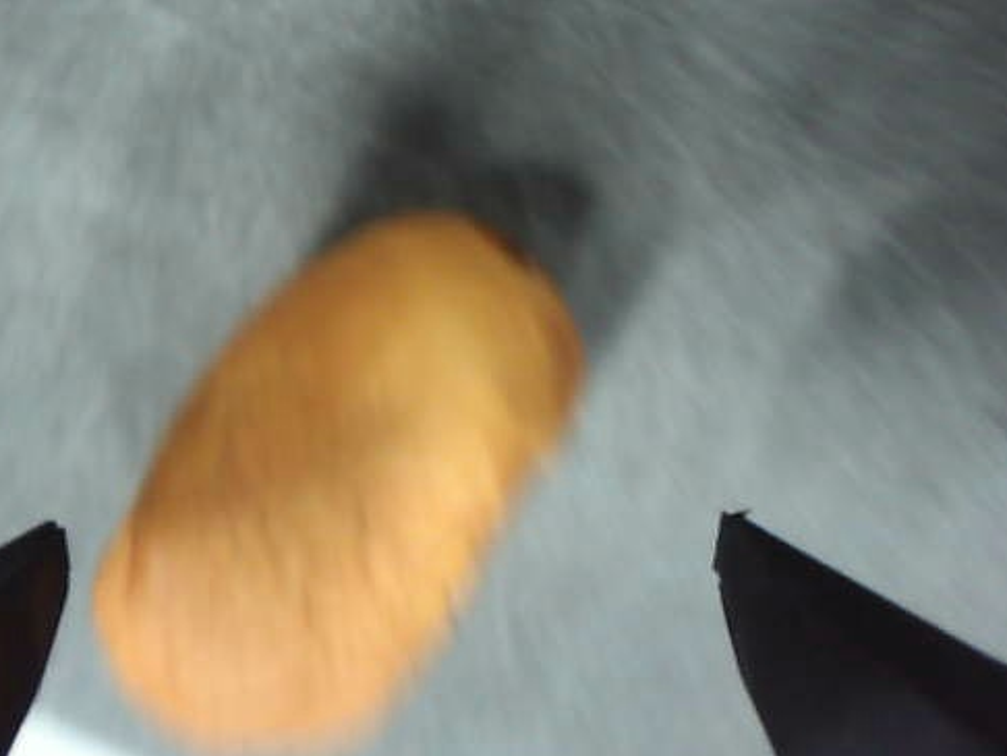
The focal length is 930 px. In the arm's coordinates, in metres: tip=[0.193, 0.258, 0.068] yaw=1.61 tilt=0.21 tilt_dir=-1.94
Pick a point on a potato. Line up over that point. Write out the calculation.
Potato: at (344, 477)
Going straight down, the gripper lands at: (400, 548)
Error right in the image ≈ -0.008 m
Error up in the image ≈ 0.009 m
Image right, in the arm's axes = (cos(yaw), sin(yaw)) = (cos(1.61), sin(1.61)) = (-0.039, 0.999)
Image up, in the arm's axes = (-sin(yaw), cos(yaw)) = (-0.999, -0.039)
Move = error right * image right + error up * image up = -0.008 * (-0.039, 0.999) + 0.009 * (-0.999, -0.039) = (-0.009, -0.008) m
Goal = tip + move = (0.193, 0.258) + (-0.009, -0.008) = (0.184, 0.250) m
Distance to move = sqrt((-0.009)^2 + (-0.008)^2) = 0.012 m
Lined up already (within 0.02 m)? 0.012 < 0.02, so yes
